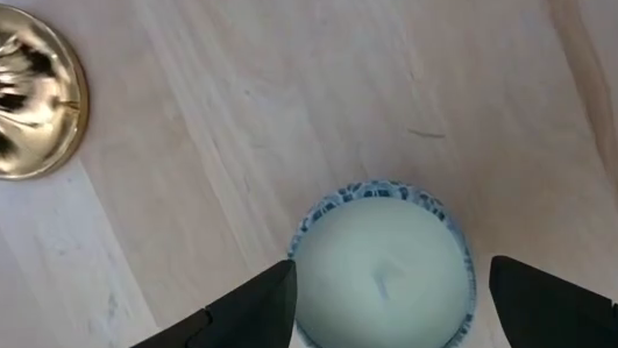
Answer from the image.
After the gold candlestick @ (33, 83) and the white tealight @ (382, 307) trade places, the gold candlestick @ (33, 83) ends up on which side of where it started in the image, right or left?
Right.

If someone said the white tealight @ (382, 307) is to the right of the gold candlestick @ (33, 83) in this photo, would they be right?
Yes.

